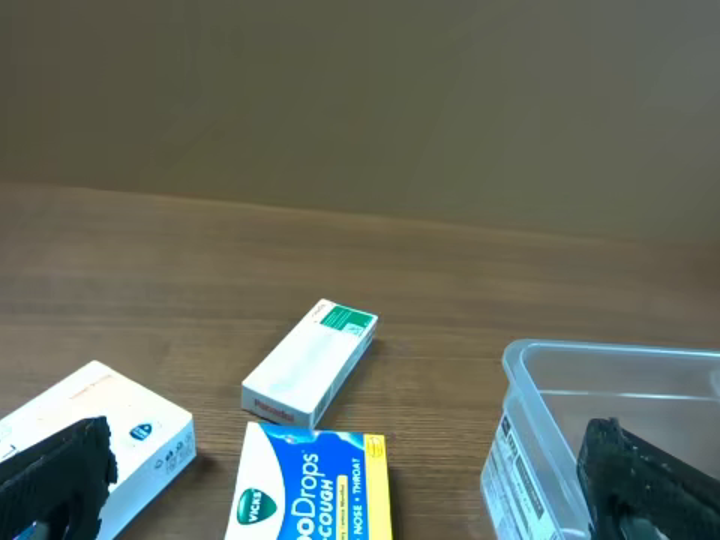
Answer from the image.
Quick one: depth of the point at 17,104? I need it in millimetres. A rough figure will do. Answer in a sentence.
It's about 524 millimetres away.

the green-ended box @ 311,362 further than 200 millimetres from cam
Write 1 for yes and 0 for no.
1

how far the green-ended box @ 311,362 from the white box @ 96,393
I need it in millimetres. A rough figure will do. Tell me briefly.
approx 129 millimetres

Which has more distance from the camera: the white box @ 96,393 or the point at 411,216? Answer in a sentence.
The point at 411,216 is the more distant one.

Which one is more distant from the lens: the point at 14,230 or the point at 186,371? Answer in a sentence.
That would be the point at 14,230.

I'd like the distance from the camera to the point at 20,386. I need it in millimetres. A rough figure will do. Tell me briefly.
306 millimetres or so.

